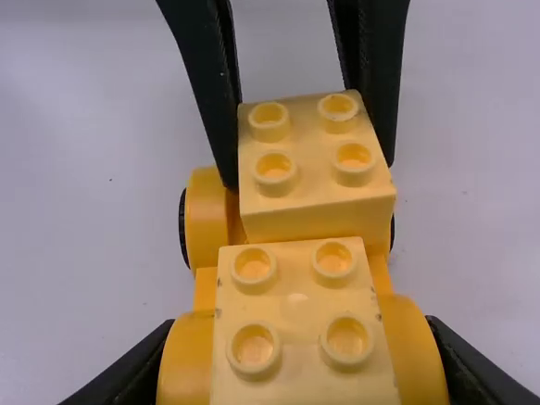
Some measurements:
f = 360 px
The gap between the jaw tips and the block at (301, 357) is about 3.0 centimeters.
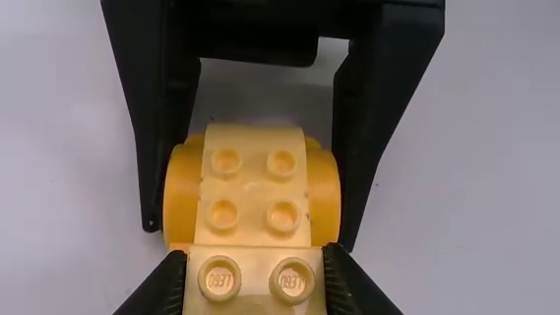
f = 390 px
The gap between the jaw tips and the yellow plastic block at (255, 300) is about 0.9 centimeters.
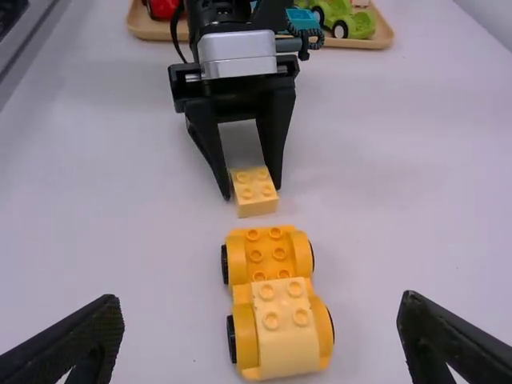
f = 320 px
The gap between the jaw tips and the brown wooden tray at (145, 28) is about 44.5 centimeters.
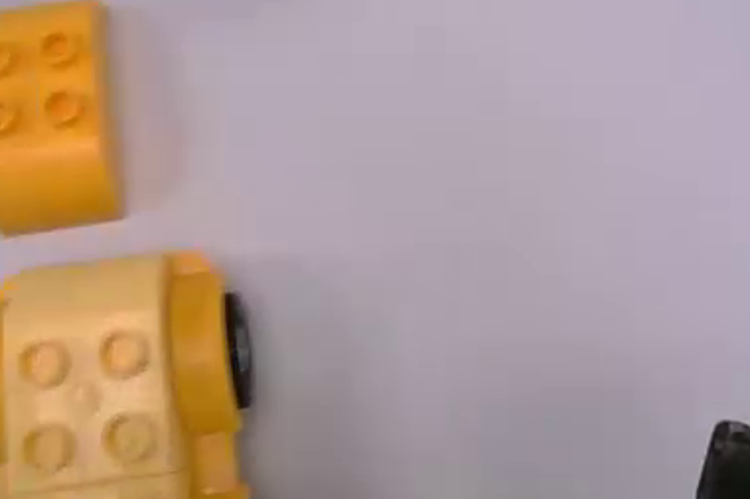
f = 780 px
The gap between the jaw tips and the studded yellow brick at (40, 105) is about 12.9 centimeters.
